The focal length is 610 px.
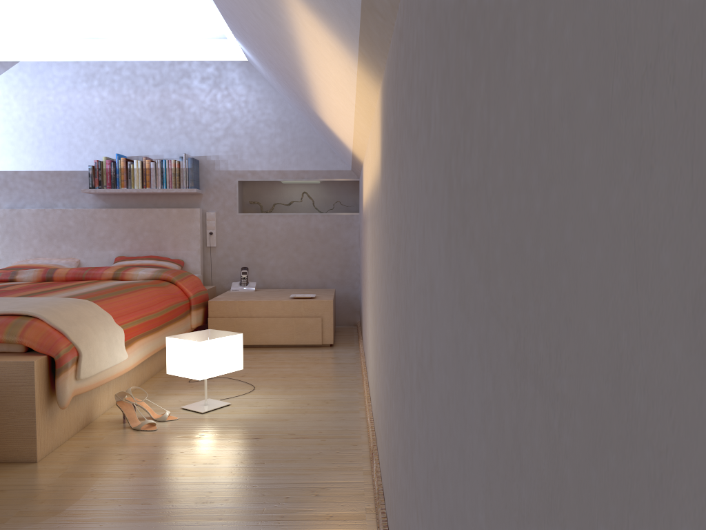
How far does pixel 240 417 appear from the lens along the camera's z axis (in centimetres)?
264

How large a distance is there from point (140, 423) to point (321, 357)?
1.53 m

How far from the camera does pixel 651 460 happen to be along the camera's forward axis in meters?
0.20

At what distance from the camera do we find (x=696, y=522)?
18 cm

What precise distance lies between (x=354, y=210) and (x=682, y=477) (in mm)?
5256

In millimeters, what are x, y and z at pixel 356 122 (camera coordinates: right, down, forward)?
(14, -656, 2816)

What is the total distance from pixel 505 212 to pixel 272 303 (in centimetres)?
388

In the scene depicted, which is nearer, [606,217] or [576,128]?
[606,217]

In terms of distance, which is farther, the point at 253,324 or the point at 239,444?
the point at 253,324

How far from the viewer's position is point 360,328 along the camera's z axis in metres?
4.77

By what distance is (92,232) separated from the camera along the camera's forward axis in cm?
500

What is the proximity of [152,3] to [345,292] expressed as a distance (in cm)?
260

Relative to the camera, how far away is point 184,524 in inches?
66.0

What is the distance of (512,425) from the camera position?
0.38 m

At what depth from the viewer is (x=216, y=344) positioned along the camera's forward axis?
269cm

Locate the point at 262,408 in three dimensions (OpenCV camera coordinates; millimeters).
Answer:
(-411, 651, 2770)

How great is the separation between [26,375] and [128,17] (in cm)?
330

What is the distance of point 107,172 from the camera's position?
4880 millimetres

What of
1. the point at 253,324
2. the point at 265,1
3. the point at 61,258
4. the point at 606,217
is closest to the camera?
the point at 606,217

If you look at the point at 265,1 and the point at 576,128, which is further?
the point at 265,1

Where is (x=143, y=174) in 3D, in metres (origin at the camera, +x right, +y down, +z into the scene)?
(-1.68, -0.72, 4.90)

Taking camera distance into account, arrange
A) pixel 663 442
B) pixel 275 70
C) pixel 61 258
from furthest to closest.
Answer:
pixel 61 258, pixel 275 70, pixel 663 442

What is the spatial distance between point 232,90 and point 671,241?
5.18 meters
